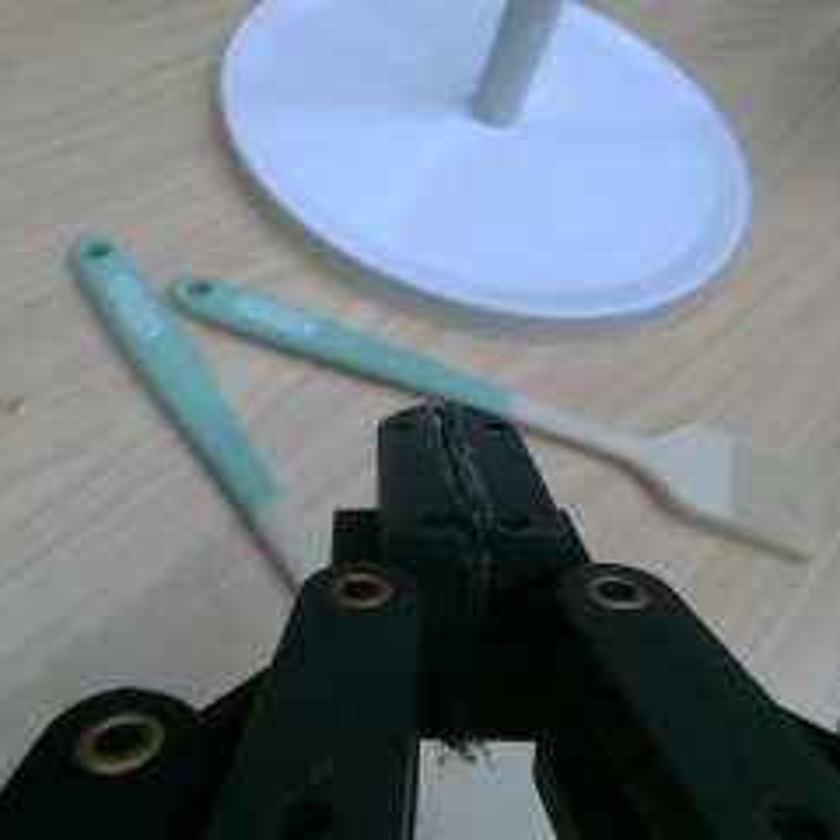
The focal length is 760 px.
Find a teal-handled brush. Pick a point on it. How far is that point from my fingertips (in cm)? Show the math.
Where the fingertips would meet: at (439, 470), depth ~ 11.4 cm
Teal-handled brush: at (145, 327), depth ~ 21.7 cm
Forward = object depth - fingertip depth = 21.7 - 11.4 = 10.3 cm
Right of the fingertips ~ -7.5 cm
Down from the fingertips ~ -3.4 cm
Distance = sqrt(forward**2 + right**2 + down**2) = sqrt(10.3**2 + (-7.5)**2 + (-3.4)**2) = 13.2 cm
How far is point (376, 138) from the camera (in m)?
0.277
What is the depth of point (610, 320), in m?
0.250
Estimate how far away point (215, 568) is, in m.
0.190
